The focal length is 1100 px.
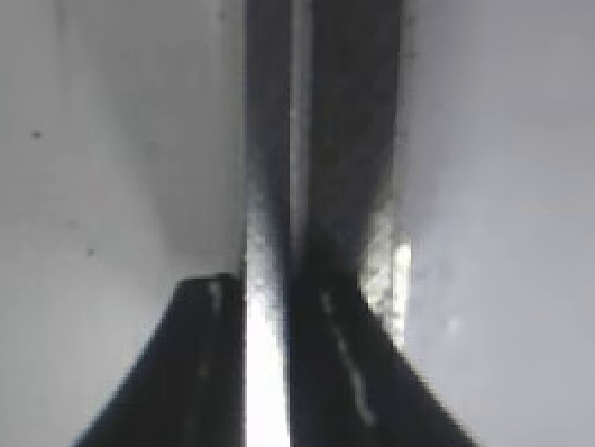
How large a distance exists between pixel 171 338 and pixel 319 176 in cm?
2.3

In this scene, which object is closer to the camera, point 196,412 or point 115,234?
point 196,412

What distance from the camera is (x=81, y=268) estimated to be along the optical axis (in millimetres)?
120

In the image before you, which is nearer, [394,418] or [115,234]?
[394,418]

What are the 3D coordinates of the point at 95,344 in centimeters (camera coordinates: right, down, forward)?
(-2.3, 1.3, 12.5)

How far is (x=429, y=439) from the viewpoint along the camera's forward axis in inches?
3.52

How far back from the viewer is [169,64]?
0.108 metres

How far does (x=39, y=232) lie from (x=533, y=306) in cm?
5.4

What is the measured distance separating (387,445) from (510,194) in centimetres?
3.8

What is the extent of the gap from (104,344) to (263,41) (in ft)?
0.133

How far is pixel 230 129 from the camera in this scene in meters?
0.112

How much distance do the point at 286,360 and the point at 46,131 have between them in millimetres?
37

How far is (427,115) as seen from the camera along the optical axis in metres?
0.112

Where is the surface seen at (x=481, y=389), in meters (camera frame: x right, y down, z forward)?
(0.021, 0.018, 0.130)

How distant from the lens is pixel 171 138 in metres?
0.113

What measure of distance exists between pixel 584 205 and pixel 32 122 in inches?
2.28

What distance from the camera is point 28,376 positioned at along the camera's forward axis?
0.127m

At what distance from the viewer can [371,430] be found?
0.091m

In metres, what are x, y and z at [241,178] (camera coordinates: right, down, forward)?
(-0.006, -0.005, 0.115)

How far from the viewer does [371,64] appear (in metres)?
0.109
